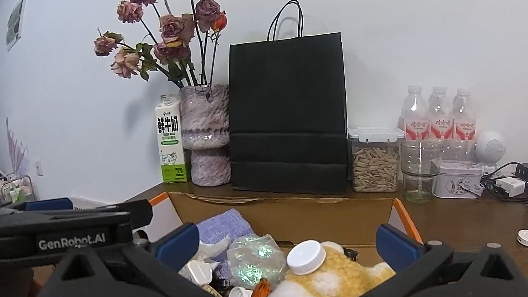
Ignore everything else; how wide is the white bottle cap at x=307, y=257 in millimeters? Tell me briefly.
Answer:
In reality, the white bottle cap at x=307, y=257 is 30mm wide.
